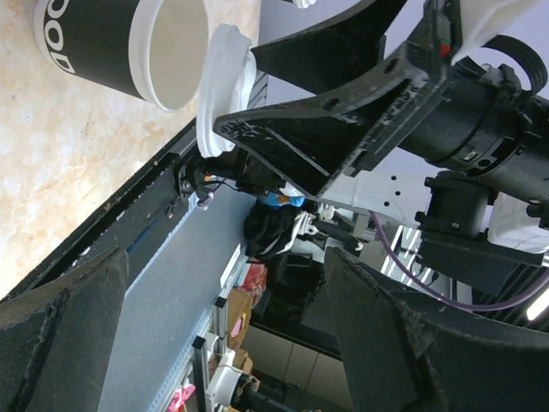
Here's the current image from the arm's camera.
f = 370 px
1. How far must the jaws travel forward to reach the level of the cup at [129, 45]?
approx. 0.149m
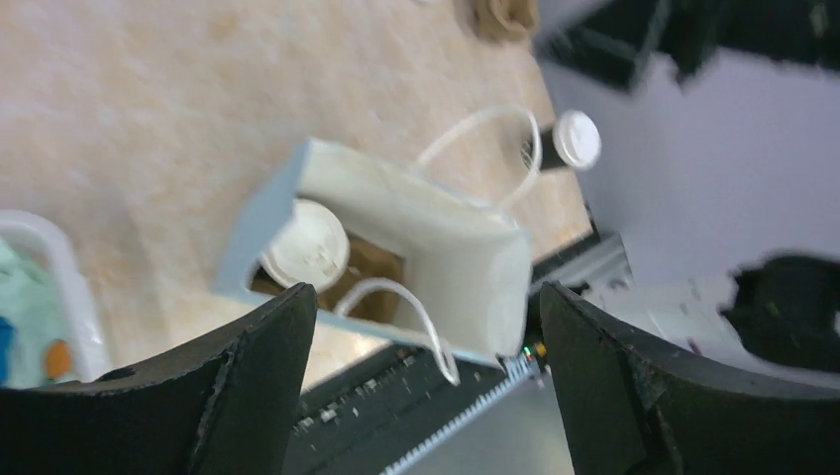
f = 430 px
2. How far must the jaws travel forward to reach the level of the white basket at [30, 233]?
approx. 0.130m
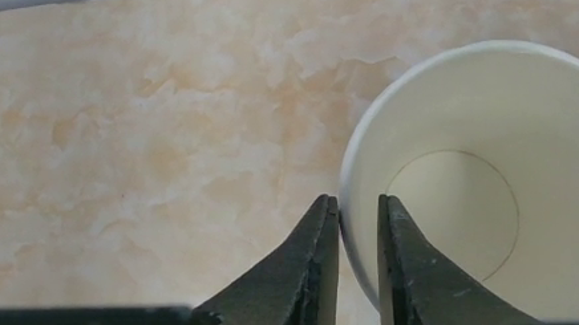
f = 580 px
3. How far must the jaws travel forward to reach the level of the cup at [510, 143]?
approx. 0.042m
